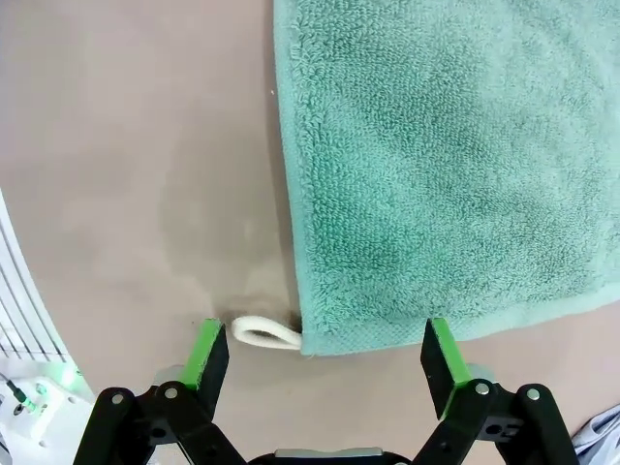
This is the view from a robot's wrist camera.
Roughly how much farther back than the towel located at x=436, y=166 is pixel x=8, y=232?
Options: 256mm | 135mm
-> 135mm
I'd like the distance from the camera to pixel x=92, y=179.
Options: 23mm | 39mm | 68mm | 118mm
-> 118mm
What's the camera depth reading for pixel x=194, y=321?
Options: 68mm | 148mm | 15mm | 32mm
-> 148mm
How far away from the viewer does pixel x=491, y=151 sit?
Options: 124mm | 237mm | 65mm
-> 124mm
